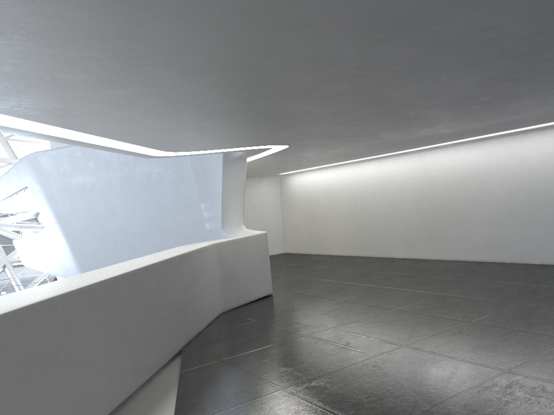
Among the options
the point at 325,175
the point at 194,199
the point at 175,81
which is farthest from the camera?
the point at 325,175

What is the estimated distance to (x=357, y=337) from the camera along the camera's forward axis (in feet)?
27.3

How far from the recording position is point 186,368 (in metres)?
7.55

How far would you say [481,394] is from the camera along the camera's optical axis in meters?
5.58

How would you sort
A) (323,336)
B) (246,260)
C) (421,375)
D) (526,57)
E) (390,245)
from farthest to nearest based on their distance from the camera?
(390,245)
(246,260)
(323,336)
(421,375)
(526,57)

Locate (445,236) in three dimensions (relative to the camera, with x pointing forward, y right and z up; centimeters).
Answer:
(1628, 572, -98)

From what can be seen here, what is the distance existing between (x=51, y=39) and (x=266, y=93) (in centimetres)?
301

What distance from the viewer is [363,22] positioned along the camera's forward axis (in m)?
4.08

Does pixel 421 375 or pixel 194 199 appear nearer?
pixel 421 375

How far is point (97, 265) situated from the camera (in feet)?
65.0

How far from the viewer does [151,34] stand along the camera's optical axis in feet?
12.2

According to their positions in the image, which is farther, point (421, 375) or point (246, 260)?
point (246, 260)

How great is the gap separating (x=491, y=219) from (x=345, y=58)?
11670 mm

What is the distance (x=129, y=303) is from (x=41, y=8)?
184 inches

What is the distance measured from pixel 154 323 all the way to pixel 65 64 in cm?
466

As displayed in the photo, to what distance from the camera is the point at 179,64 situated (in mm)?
4507

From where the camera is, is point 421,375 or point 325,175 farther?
point 325,175

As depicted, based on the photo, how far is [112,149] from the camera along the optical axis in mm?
8916

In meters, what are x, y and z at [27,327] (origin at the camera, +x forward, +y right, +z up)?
(4.75, -2.47, -1.19)

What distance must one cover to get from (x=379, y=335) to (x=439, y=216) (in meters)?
9.17

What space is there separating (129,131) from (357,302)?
21.3 feet

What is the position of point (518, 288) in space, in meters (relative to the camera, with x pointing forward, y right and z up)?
(10.91, 5.48, -1.85)

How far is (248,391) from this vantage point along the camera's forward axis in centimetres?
635
